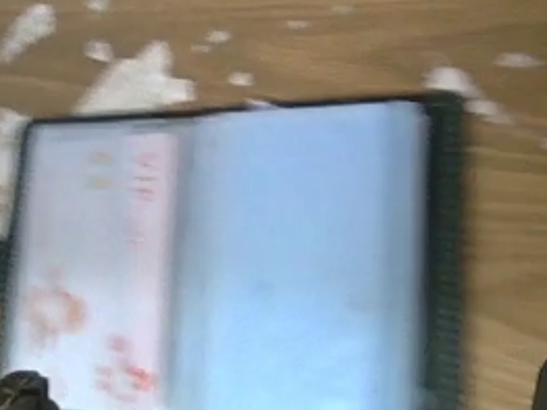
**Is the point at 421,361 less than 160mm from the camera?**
no

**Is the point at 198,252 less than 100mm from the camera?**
no

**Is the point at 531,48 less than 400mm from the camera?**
yes

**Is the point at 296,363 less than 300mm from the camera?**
yes

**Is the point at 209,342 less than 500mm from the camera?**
yes

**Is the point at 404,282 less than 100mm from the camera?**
no

